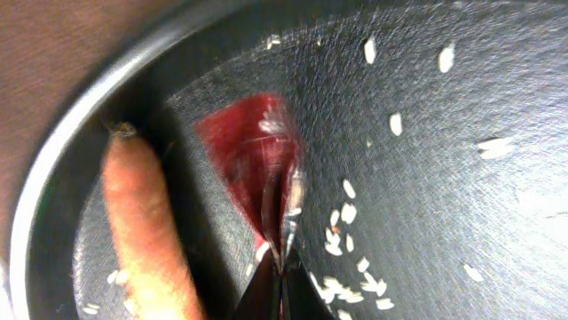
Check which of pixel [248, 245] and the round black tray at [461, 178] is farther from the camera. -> Pixel [248, 245]
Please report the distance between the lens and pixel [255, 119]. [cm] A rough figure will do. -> 10 centimeters
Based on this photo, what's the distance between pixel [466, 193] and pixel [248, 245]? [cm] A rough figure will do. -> 8 centimeters
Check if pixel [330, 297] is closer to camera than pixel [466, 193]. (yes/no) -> No
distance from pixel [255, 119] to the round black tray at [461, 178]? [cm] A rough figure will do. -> 7 centimeters
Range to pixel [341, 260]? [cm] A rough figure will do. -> 11 centimeters
